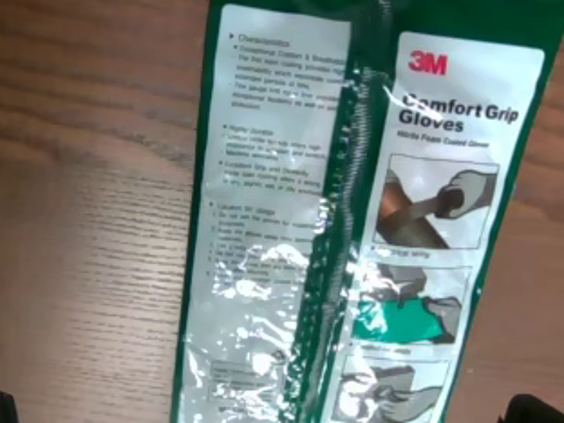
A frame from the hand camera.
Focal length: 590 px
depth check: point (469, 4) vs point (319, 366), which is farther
point (319, 366)
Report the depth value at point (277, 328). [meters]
0.270 m
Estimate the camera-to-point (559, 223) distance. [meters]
0.272 m
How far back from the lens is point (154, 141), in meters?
0.248 m
